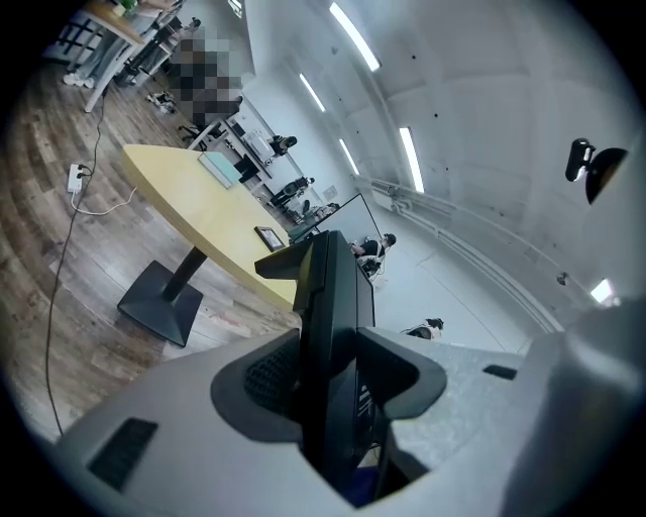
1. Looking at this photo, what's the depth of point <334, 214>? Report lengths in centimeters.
About 236.5 centimeters.
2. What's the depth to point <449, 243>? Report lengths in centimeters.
About 252.4 centimeters.
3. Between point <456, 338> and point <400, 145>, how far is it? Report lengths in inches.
About 159.9 inches.
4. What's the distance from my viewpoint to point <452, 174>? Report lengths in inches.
About 88.7 inches.
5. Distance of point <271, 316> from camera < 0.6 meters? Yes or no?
No.
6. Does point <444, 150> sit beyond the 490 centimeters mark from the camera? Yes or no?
No.
